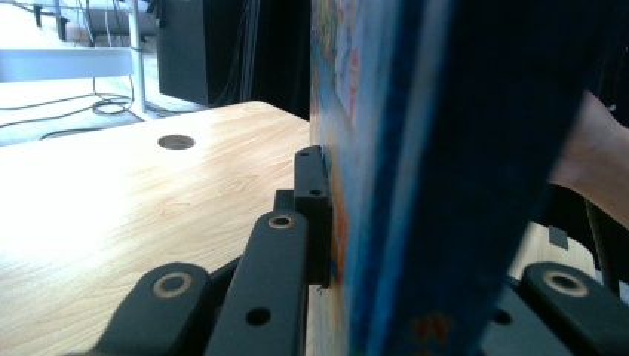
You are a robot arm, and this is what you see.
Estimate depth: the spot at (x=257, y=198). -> 37.4 cm
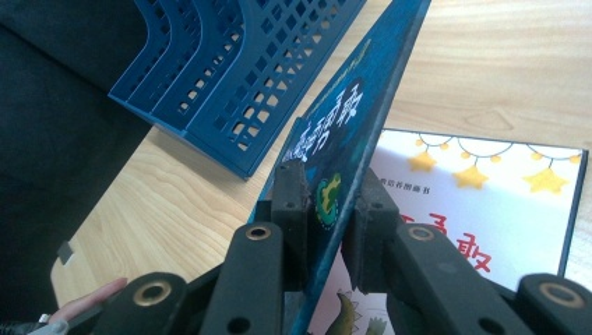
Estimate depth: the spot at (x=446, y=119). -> 23.5 cm
